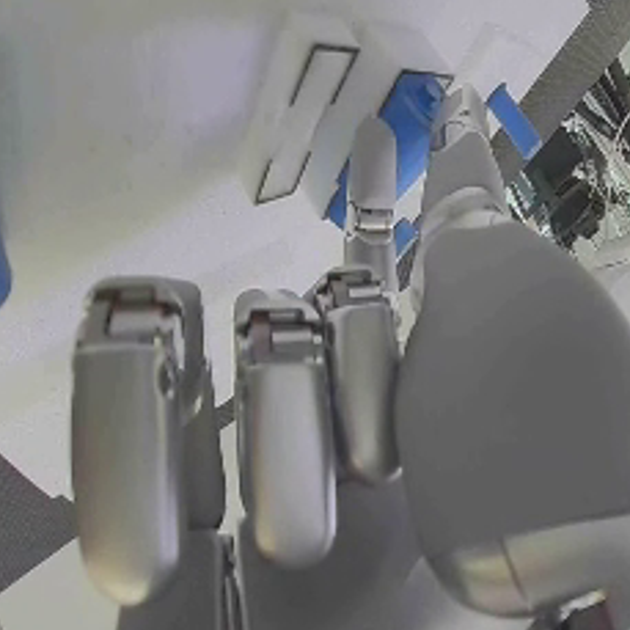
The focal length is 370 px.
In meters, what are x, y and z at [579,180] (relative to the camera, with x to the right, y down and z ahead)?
(1.221, -0.493, 1.376)

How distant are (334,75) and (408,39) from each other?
4.0cm

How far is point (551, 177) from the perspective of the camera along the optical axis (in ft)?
4.913

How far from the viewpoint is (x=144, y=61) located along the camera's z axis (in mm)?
78

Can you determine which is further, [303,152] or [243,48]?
[303,152]

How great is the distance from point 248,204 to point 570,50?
332 mm

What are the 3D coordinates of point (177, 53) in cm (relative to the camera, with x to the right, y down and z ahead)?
(-3.7, -4.9, 8.2)

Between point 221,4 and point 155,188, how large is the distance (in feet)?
0.168

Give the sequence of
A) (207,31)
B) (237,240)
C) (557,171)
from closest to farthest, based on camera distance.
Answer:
(207,31)
(237,240)
(557,171)

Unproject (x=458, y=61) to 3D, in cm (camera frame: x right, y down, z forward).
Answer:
(6.6, -10.0, 15.5)

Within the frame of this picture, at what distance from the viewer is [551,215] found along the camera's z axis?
1.554 metres

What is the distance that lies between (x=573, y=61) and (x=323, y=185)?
13.43 inches

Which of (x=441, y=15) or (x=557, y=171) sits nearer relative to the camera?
(x=441, y=15)

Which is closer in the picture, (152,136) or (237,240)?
(152,136)

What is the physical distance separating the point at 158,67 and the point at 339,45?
4.9cm

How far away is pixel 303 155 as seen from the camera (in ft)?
0.422

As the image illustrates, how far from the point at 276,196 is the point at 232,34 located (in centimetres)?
5.8

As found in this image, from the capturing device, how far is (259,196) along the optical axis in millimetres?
133

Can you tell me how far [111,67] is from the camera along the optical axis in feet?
0.243

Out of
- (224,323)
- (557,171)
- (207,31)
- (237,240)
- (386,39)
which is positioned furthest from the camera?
(557,171)

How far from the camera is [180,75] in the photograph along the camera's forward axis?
0.286 ft

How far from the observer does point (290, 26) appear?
9.2 cm

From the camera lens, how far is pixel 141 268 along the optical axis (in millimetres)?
137
